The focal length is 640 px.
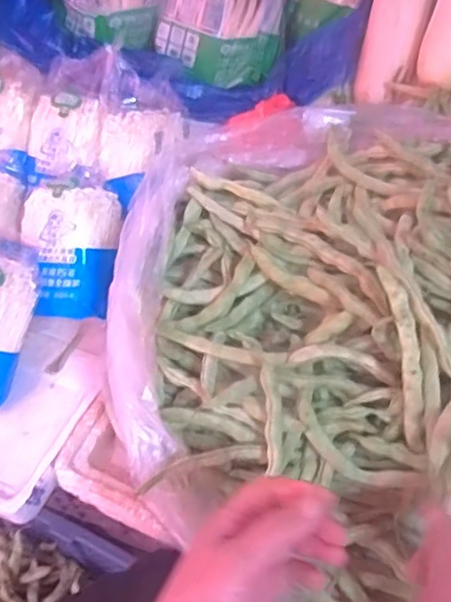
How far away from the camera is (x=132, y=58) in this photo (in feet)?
2.469

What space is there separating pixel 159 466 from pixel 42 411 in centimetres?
19.5

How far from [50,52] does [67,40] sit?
49 millimetres

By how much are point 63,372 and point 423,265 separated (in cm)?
39.0

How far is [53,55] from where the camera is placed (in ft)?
2.576

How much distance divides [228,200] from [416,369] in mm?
266

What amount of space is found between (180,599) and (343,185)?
1.374 feet

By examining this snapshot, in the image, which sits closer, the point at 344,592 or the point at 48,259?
the point at 344,592

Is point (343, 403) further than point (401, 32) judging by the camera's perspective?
No

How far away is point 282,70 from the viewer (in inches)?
30.64

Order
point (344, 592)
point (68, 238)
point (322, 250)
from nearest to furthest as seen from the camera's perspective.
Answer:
point (344, 592) < point (322, 250) < point (68, 238)

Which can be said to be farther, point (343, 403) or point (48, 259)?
point (48, 259)

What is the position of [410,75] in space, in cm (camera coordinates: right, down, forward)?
(21.4, -26.0, 72.7)

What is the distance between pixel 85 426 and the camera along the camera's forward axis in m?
0.638

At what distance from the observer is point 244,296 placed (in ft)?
2.056

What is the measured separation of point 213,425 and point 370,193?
273 mm

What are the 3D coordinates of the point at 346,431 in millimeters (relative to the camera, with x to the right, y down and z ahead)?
(106, 114, 556)

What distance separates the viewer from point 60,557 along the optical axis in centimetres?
87.4

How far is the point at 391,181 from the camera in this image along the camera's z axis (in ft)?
2.052

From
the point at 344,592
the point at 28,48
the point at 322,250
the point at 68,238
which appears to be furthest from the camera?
the point at 28,48

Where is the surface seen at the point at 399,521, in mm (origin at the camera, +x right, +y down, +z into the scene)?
(148, 187, 540)

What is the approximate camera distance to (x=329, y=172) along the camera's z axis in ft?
2.136

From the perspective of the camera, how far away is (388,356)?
1.840ft
